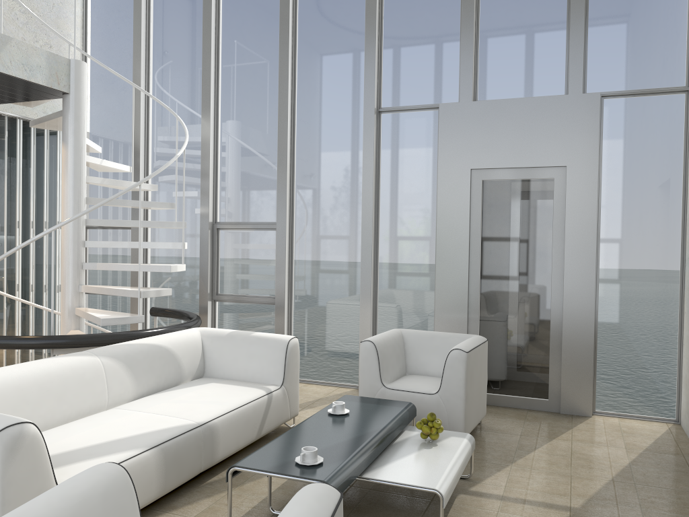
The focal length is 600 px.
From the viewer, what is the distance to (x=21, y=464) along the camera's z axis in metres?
2.27

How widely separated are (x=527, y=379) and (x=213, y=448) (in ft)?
9.56

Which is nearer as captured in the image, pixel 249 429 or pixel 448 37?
pixel 249 429

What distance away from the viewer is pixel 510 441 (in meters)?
4.33

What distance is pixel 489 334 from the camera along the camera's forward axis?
17.4 feet

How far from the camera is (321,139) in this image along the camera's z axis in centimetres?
597

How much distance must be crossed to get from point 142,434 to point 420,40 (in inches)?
167

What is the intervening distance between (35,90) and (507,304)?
452cm

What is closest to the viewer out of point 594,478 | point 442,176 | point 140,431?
point 140,431

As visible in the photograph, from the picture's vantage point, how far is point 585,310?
16.4 feet

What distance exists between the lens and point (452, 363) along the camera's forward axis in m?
4.12

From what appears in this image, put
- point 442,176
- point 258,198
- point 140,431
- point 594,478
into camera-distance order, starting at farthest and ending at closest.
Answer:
point 258,198
point 442,176
point 594,478
point 140,431

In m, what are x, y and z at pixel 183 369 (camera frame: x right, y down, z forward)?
(-1.17, 0.80, 4.34)

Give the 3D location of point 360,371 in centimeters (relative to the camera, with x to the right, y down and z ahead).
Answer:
(12, 84, 444)

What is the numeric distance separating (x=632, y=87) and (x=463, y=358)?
276cm

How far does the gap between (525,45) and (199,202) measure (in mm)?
3637

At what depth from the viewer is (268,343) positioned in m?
4.46

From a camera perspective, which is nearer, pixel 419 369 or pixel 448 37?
pixel 419 369

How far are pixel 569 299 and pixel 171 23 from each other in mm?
5066

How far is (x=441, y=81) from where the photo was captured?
18.1ft

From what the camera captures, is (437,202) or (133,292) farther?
(437,202)

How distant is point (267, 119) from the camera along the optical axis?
20.3 ft

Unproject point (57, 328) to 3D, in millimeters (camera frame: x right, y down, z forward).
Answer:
(-3279, 804, 6819)
